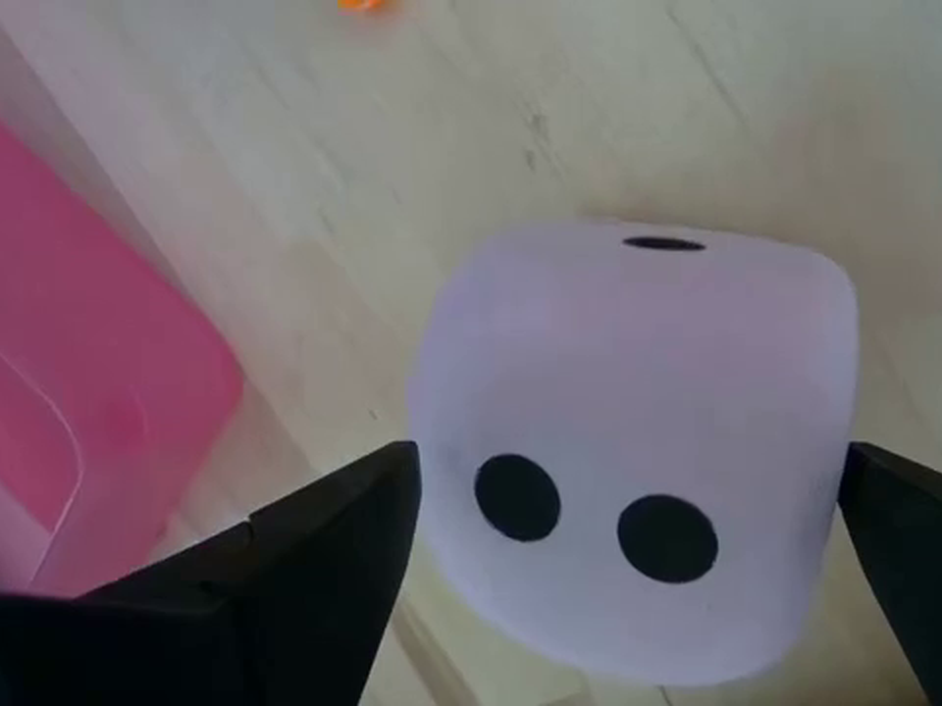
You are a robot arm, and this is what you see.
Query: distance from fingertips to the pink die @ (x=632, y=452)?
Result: Approximately 0.4 inches
